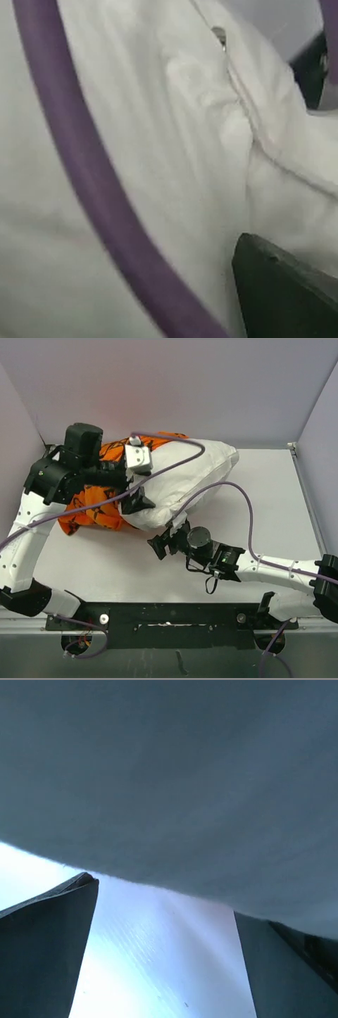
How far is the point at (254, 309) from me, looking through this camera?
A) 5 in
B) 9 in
A)
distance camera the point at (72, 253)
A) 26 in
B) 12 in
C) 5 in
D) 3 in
C)
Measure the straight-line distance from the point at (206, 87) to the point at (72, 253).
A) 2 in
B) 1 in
A)
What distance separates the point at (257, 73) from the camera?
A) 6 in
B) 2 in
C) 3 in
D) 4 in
A)
